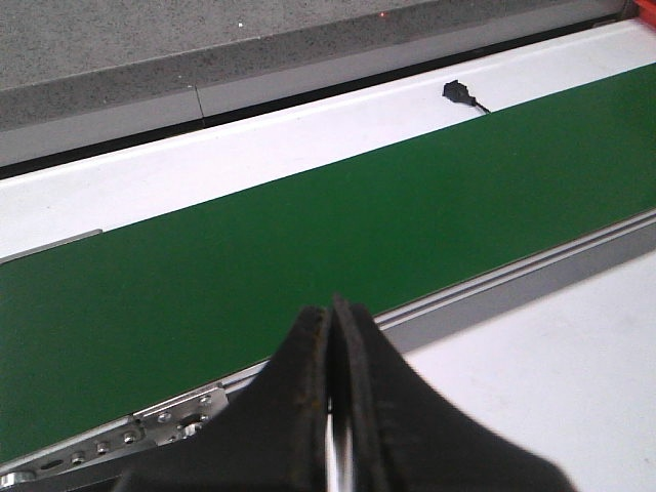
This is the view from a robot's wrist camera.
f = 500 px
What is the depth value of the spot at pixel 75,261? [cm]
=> 36.6 centimeters.
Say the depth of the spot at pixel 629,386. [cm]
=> 35.9 centimeters.
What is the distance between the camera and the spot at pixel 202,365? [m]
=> 0.311 meters.
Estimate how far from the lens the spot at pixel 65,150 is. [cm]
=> 54.0 centimeters.
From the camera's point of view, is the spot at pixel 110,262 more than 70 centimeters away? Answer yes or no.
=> No.
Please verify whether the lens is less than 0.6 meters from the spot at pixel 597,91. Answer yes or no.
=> Yes.
